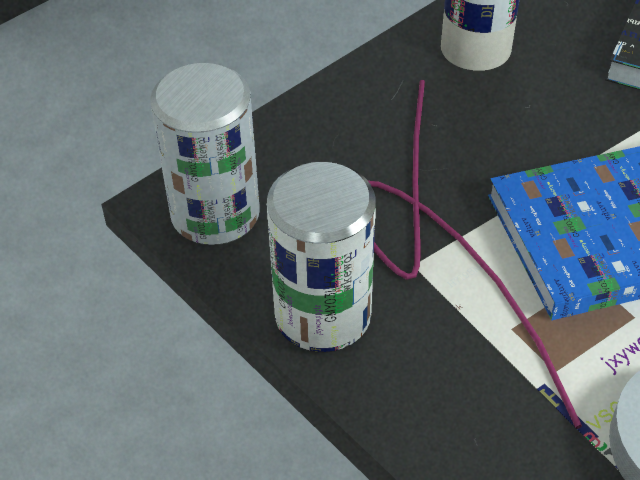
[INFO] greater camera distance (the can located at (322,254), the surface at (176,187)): The surface at (176,187)
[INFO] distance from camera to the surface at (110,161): 206.4 cm
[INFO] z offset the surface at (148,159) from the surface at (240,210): 129.3 cm
